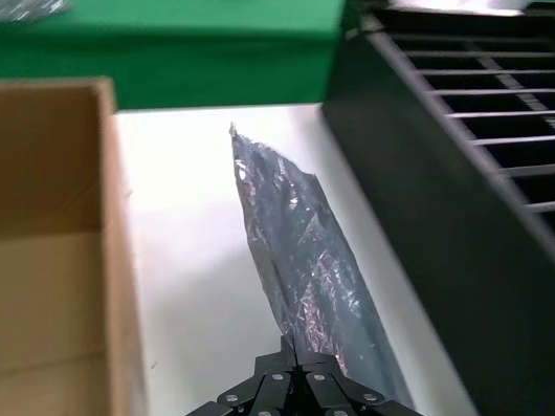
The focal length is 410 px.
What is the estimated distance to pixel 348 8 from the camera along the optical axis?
1.457ft

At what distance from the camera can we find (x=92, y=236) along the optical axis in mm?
371

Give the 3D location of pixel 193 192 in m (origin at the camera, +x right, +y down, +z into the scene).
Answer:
(-0.088, -0.017, 0.432)

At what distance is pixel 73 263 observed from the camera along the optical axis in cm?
35.3

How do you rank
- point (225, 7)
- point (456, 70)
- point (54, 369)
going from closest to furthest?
1. point (54, 369)
2. point (456, 70)
3. point (225, 7)

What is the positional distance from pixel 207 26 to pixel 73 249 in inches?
20.84

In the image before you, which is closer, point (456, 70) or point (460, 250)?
point (460, 250)

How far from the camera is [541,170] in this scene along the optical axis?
0.343 m

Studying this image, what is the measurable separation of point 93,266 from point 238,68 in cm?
55.8

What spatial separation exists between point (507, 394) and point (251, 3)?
80.4cm

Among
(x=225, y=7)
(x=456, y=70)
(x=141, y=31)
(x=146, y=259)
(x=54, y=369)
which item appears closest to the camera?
(x=54, y=369)

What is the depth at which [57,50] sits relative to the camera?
0.676 metres

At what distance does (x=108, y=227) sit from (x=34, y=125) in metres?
0.142

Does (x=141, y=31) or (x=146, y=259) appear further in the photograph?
(x=141, y=31)

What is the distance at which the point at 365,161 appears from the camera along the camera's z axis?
1.481ft

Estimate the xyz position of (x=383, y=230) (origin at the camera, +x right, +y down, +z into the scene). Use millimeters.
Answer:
(112, 23, 433)

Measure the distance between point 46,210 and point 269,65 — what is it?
22.95 inches

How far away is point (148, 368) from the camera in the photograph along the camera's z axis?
1.015 ft

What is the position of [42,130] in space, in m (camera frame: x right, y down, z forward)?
(-0.166, -0.055, 0.287)

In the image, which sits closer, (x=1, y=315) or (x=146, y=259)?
(x=1, y=315)

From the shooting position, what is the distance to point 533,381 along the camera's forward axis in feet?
0.884

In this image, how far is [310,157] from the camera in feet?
1.641

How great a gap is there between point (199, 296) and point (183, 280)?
0.021 metres
